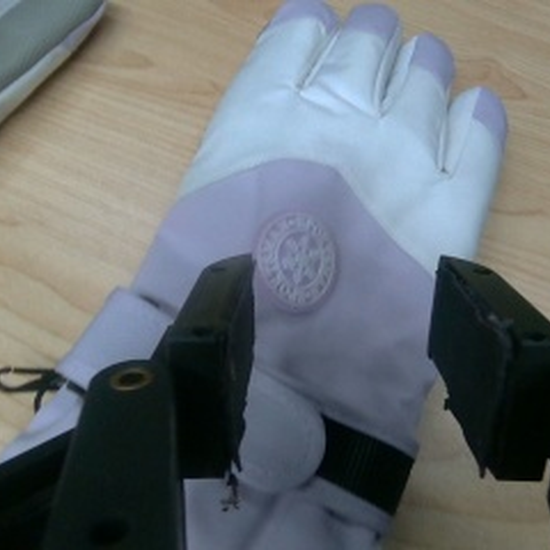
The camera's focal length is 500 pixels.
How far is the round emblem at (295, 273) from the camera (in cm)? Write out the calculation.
True size ≈ 2.9 cm
Endpoints: (295, 214), (295, 308)
Size in pixels = 308 − 214 = 94 px
Distance from the camera = focal length × true size / size in pixels = 500 × 2.9 / 94 = 15.4 cm
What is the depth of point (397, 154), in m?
0.17
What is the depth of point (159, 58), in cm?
22.7
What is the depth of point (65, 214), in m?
0.19
